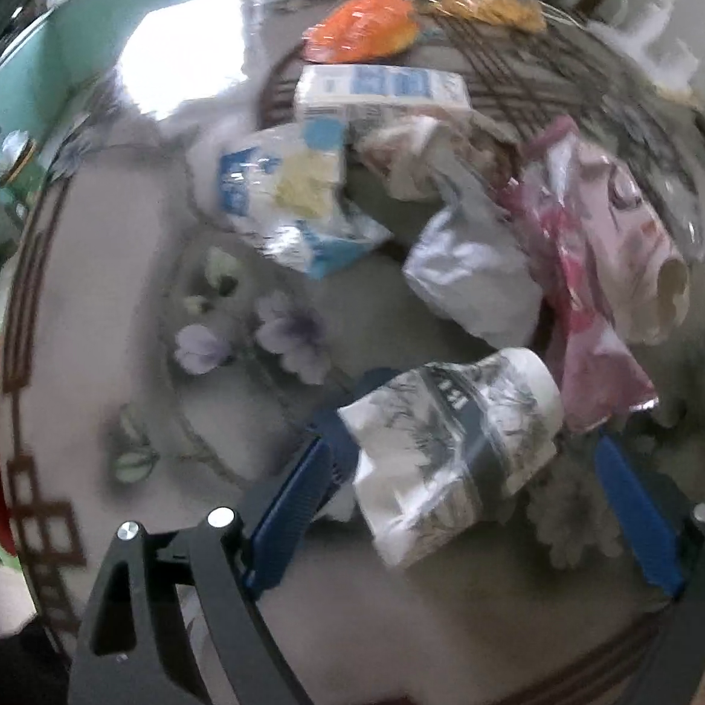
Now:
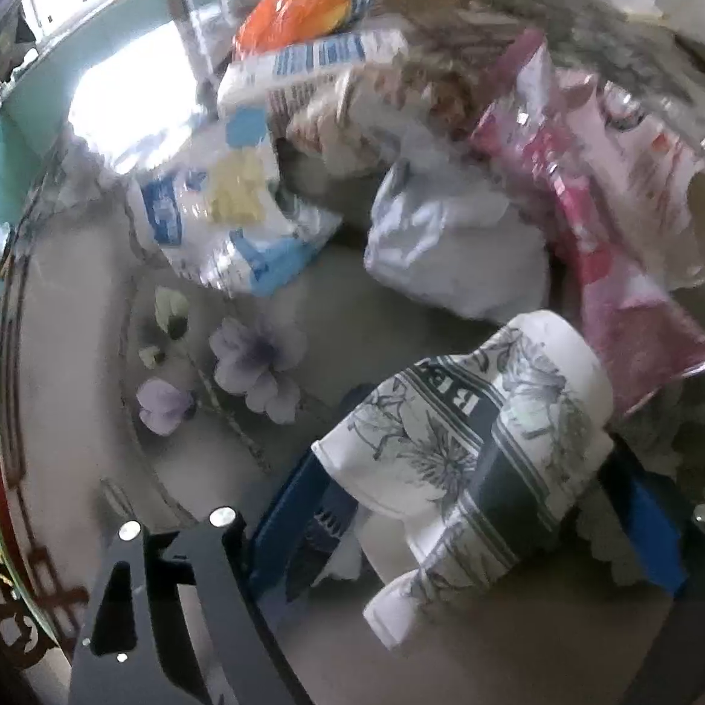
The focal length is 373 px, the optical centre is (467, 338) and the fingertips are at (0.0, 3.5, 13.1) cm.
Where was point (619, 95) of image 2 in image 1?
[627, 179]
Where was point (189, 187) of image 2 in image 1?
[260, 169]
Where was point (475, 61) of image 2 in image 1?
[515, 113]
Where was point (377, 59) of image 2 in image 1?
[443, 103]
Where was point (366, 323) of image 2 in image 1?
[393, 320]
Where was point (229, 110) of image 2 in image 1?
[309, 111]
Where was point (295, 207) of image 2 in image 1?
[352, 212]
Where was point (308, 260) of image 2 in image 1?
[357, 258]
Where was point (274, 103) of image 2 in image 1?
[348, 116]
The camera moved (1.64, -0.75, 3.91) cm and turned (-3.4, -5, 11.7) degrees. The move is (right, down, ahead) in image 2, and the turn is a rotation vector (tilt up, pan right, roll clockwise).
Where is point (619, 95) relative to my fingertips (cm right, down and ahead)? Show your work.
In image 1: (627, 179)
Lens distortion: too large to triangulate
Estimated depth: about 14.3 cm
Right of the camera: about 7.5 cm
Down from the camera: about -12.0 cm
From the fingertips = (right, down, depth) - fingertips = (7.5, -12.0, 14.3) - (0.0, 3.5, 13.1) = (7.5, -15.5, 1.2) cm
Between the fingers? no
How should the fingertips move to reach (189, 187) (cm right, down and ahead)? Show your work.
In image 1: (260, 169)
Lens distortion: too large to triangulate
Estimated depth: about 12.1 cm
Right of the camera: about -12.4 cm
Down from the camera: about -6.7 cm
From the fingertips = (right, down, depth) - fingertips = (-12.4, -6.7, 12.1) - (0.0, 3.5, 13.1) = (-12.4, -10.2, -1.0) cm
Between the fingers? no
